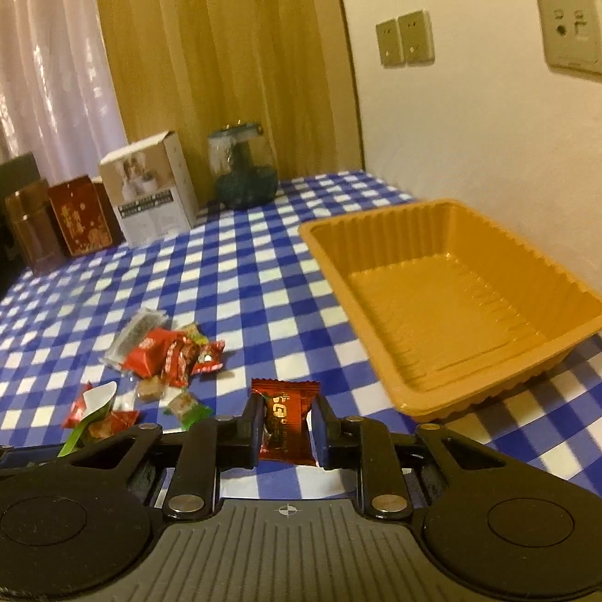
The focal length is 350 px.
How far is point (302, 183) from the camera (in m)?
0.719
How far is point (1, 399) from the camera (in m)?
0.320
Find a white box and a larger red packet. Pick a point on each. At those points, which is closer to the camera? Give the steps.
White box: pixel (145, 176), depth ≈ 53.9 cm
Larger red packet: pixel (286, 442), depth ≈ 13.0 cm
Compare the depths: 13.0 < 53.9
Closer to the camera: larger red packet
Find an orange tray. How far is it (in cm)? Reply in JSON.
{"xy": [456, 310], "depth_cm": 31.8}
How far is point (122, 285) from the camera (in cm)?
49.8
